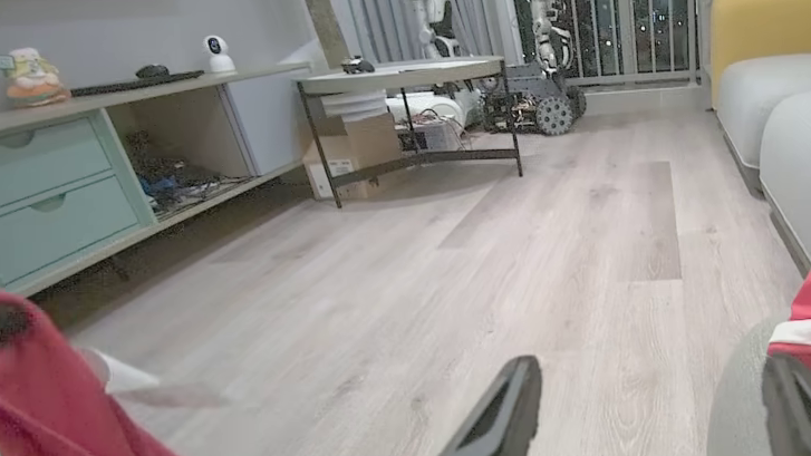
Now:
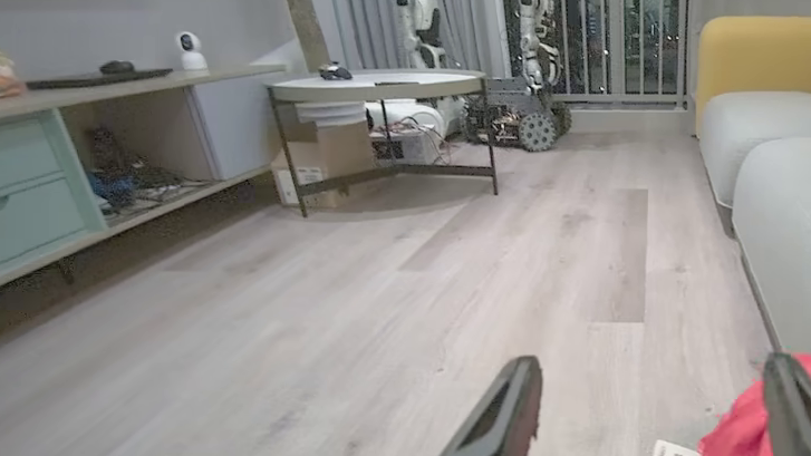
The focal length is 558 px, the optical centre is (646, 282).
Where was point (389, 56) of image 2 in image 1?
[405, 50]
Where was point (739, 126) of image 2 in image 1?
[760, 87]
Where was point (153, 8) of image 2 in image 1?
[180, 14]
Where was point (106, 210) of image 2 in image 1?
[154, 207]
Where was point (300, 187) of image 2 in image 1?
[333, 179]
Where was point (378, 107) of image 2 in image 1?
[399, 101]
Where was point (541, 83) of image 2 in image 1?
[555, 66]
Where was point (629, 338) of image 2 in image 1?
[670, 293]
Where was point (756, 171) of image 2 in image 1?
[784, 122]
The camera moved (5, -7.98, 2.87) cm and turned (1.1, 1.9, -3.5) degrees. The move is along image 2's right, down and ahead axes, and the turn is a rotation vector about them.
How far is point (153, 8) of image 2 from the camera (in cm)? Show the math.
In image 1: (180, 14)
Lens distortion: too large to triangulate
Estimated depth ≈ 206.5 cm
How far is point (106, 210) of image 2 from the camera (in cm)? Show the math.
In image 1: (154, 207)
Lens distortion: too large to triangulate
Estimated depth ≈ 160.7 cm
